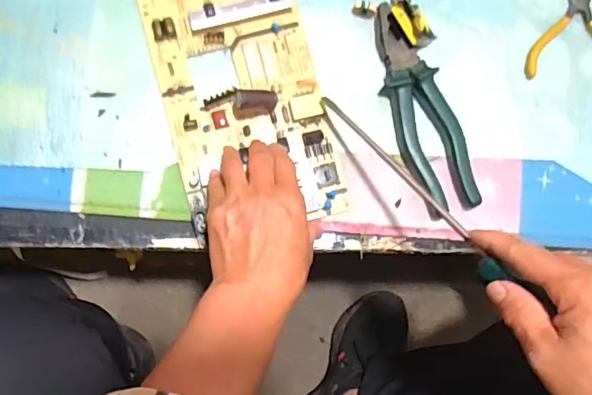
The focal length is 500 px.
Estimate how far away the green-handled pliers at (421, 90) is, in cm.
46.0
